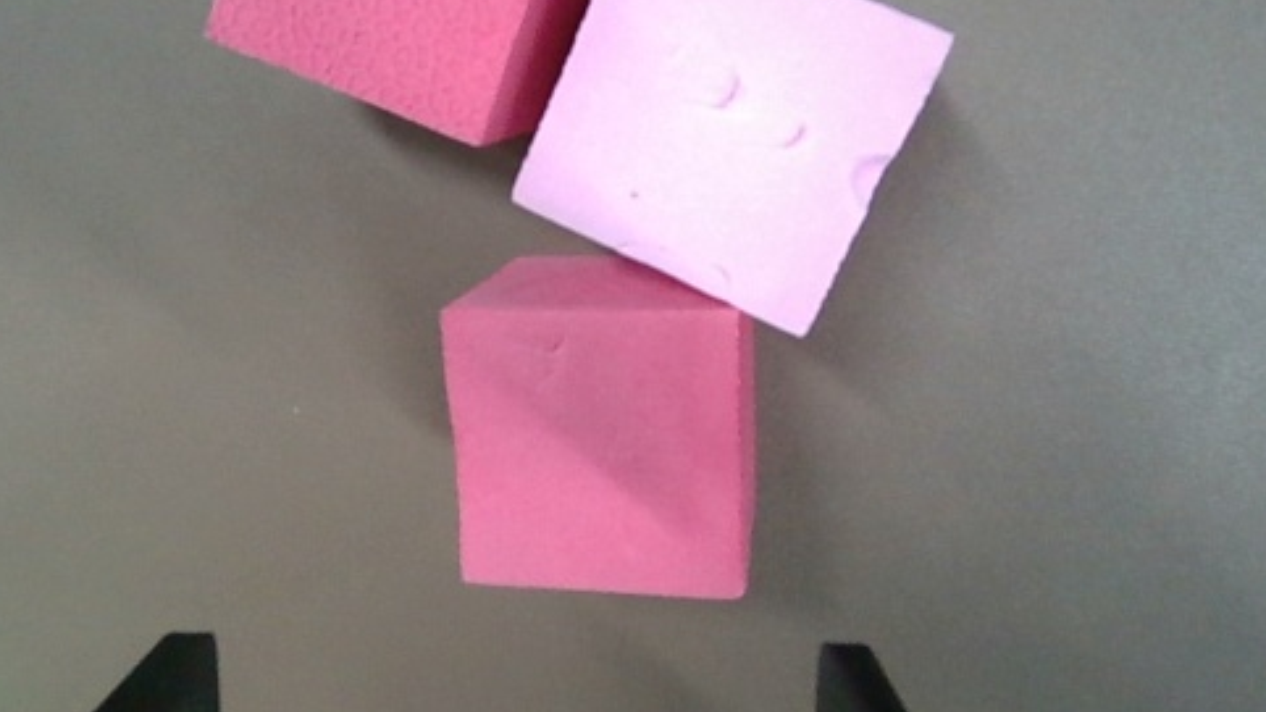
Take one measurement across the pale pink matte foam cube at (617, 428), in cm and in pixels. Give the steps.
Actual span ≈ 6.0 cm
Endpoints: (455, 428), (752, 428)
Apparent span = 752 − 455 = 297 px
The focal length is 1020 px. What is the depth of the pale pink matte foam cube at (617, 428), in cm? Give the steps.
Depth = focal length × actual span / apparent span = 1020 × 6.0 / 297 = 20.6 cm
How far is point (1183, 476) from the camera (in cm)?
24.0
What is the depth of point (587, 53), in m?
0.187
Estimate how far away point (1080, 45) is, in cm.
22.4
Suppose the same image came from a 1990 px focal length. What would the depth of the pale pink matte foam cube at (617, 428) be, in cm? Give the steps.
Depth = focal length × actual span / apparent span = 1990 × 6.0 / 297 = 40.2 cm
